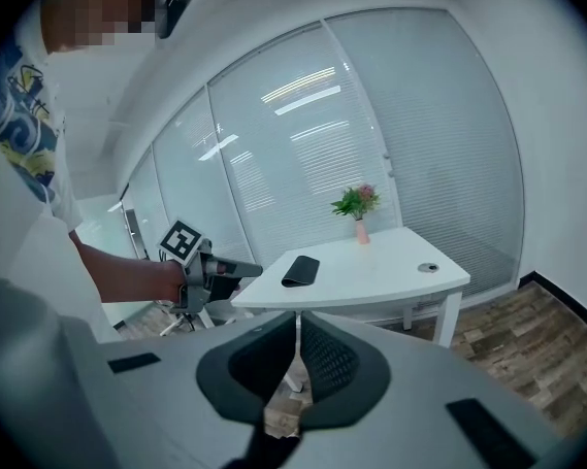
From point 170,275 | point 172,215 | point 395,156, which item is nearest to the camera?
point 170,275

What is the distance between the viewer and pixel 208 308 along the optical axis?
1889 millimetres

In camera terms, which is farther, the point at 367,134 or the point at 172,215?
the point at 172,215

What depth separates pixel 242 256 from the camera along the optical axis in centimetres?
139.5

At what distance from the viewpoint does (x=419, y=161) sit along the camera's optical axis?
72.8 cm

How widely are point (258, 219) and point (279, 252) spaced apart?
1.020 ft

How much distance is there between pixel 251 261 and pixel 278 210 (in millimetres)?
543

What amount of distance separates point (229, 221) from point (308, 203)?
2.479 ft

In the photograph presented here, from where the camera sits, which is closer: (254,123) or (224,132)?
(254,123)

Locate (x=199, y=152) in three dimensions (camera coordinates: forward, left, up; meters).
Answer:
(1.316, 0.939, 0.814)

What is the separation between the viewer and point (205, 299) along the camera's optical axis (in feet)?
0.798

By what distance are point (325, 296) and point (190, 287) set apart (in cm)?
37.8

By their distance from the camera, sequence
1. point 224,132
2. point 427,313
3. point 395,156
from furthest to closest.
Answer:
point 224,132 → point 427,313 → point 395,156

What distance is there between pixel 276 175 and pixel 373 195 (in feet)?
2.224

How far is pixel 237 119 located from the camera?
1083 mm

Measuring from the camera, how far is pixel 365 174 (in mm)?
870

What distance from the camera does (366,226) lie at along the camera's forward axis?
94.1cm

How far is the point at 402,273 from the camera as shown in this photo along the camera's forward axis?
0.423 m

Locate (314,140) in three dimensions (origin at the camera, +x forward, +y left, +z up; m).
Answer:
(0.929, -0.132, 0.622)

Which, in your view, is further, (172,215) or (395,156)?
(172,215)

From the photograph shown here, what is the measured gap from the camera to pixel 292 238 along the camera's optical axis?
115.7 cm

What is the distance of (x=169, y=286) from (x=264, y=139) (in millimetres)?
1146

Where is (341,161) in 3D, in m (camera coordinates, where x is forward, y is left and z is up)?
(0.901, -0.304, 0.465)
